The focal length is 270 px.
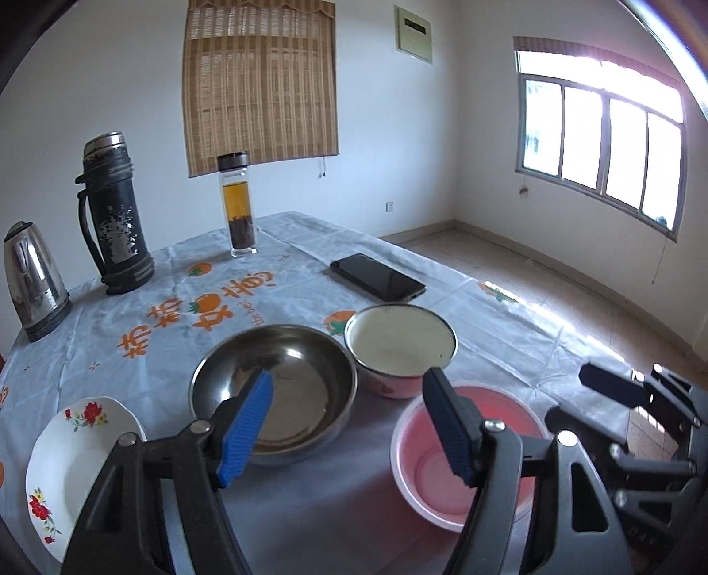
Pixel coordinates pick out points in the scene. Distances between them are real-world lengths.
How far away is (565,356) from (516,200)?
120.11 inches

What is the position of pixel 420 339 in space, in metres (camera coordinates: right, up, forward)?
(0.078, -0.039, 0.274)

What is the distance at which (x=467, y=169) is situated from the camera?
283.4 centimetres

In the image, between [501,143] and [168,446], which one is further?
[501,143]

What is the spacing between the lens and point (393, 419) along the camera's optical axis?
0.219m

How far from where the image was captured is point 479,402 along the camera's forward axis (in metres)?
0.181

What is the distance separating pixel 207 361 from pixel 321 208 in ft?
6.814

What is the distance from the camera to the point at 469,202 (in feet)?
9.831

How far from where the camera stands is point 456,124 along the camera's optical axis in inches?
100.15

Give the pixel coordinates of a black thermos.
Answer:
(113, 213)

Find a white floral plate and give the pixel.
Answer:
[67,460]

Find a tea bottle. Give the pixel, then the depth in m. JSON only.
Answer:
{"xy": [239, 204], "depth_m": 0.489}

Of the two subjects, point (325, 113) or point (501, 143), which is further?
point (501, 143)

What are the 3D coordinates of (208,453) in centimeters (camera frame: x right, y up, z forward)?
(-4.1, -4.6, 6.5)

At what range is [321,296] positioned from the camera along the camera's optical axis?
395 millimetres

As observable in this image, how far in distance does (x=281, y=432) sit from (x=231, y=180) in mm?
471

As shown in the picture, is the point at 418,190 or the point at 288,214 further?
the point at 418,190

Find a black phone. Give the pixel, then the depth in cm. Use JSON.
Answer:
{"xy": [375, 276], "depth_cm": 42.8}

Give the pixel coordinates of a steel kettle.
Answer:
(30, 283)

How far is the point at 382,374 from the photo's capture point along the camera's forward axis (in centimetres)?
20.6

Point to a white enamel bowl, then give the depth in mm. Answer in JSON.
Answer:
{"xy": [400, 343], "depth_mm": 280}

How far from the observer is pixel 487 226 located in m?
2.912

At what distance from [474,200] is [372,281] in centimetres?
321.3
